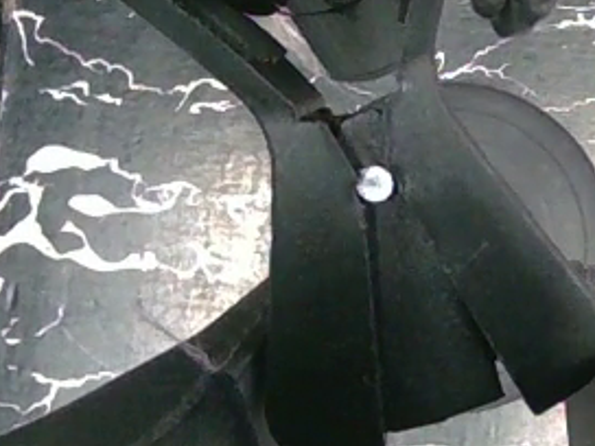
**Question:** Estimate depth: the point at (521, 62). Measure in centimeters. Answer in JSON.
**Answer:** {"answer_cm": 31.9}

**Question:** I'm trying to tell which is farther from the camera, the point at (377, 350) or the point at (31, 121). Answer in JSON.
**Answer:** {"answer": "point at (31, 121)"}

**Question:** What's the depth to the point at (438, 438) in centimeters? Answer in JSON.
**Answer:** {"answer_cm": 32.1}

